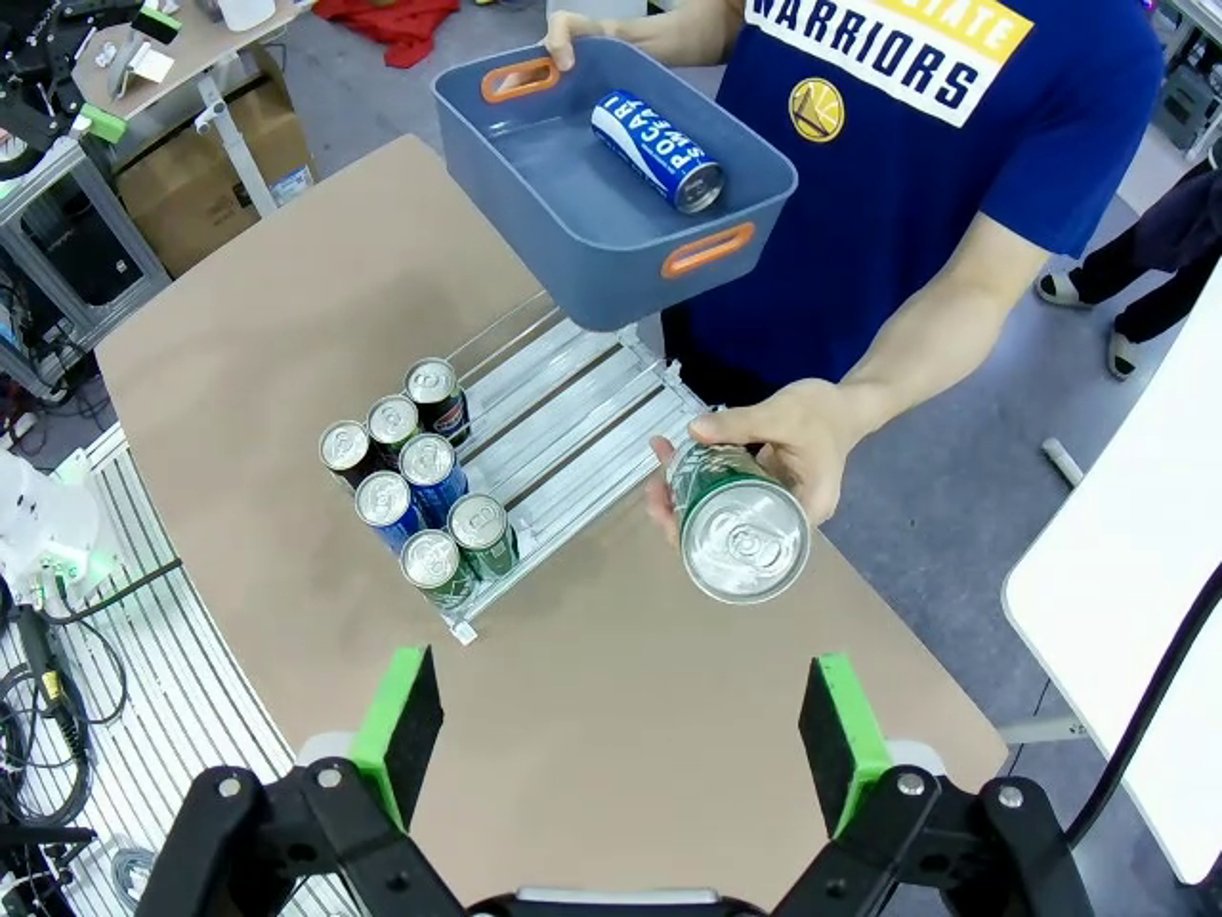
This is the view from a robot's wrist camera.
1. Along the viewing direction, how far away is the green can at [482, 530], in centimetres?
58.9 cm
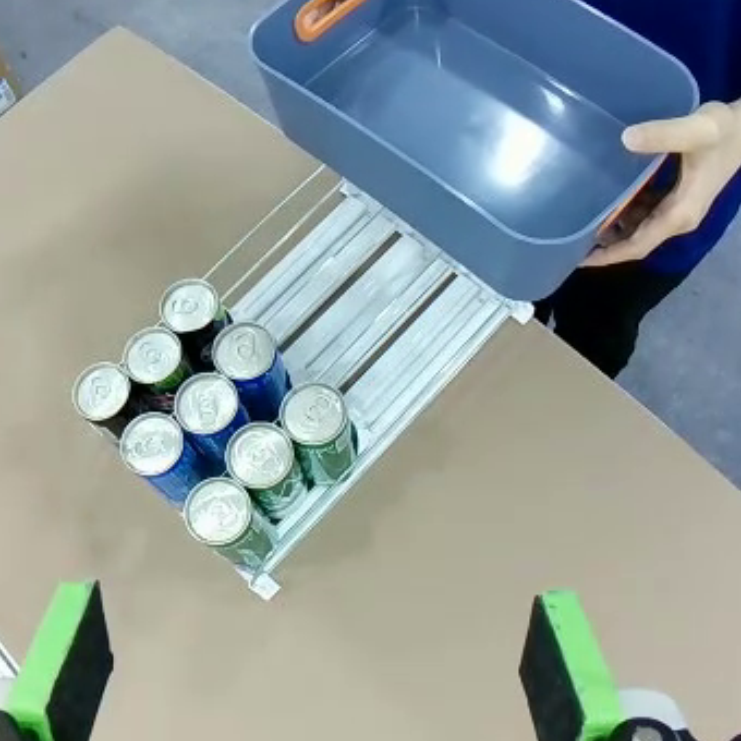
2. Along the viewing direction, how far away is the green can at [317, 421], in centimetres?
60.1 cm
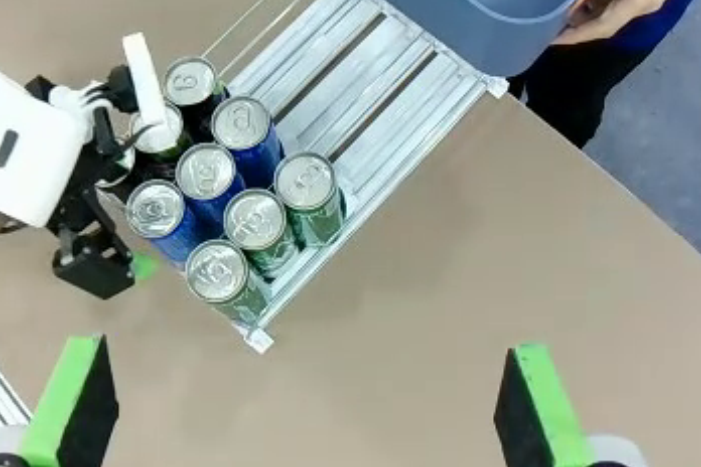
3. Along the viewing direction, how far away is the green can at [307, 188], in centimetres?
60.1 cm
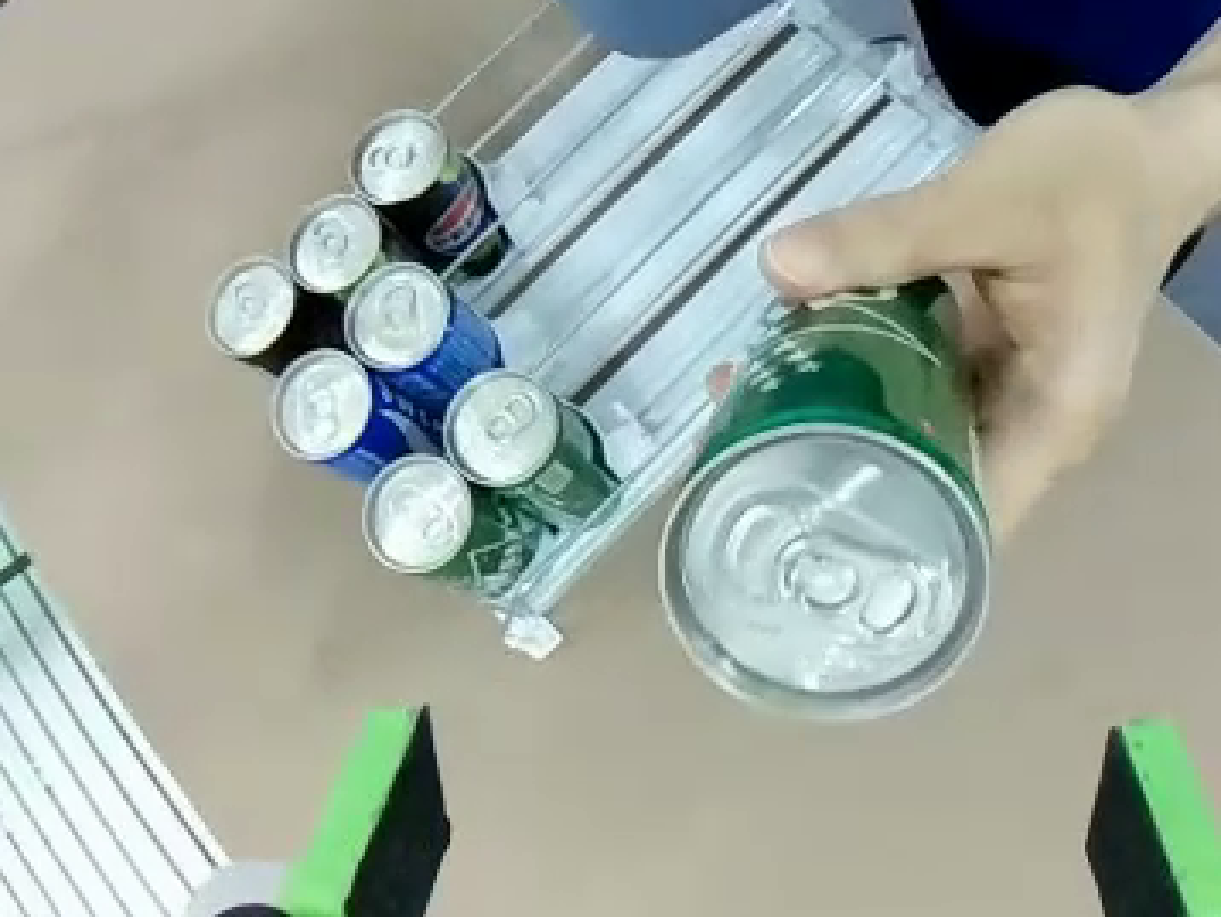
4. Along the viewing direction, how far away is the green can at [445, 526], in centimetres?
52.2 cm
